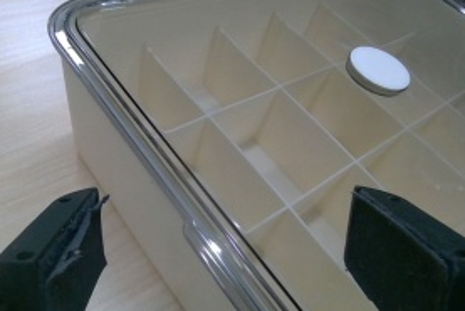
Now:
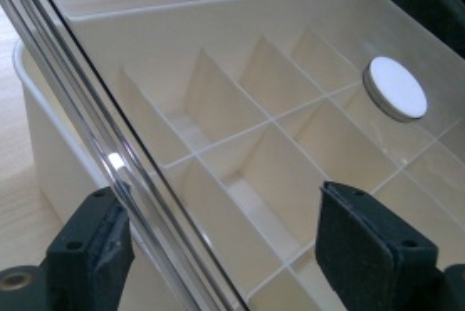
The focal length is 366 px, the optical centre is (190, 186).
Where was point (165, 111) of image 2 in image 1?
[186, 87]
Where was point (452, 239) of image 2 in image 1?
[458, 193]
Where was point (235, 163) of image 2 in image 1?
[250, 130]
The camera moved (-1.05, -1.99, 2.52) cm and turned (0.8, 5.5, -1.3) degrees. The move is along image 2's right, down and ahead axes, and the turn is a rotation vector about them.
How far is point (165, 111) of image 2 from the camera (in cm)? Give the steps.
Match in image 1: (186, 87)
Lens distortion: small
Corrected for the turn = (186, 87) rotated by (-0.8, -5.5, 1.3) degrees = (153, 91)
Disparity in y = 91 - 111 = -20 px
Pixels from centre = 91 - 186 = -95 px
Depth = (focal length × move down - pixels from centre × move ahead) / disparity = (366 × (-1.99) - (-95) × 2.52) / (-20) = (-728.34 - (-239.4)) / (-20) = -488.94 / (-20) = 24.4 cm
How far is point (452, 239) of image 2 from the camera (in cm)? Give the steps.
Match in image 1: (458, 193)
Lens distortion: small
Corrected for the turn = (458, 193) rotated by (-0.8, -5.5, 1.3) degrees = (407, 203)
Disparity in x = 407 - 452 = -45 px
Pixels from centre = 407 - 190 = 217 px
Depth = (focal length × move right - pixels from centre × move ahead) / disparity = (366 × (-1.05) - 217 × 2.52) / (-45) = (-384.3 - 546.84) / (-45) = -931.14 / (-45) = 20.7 cm
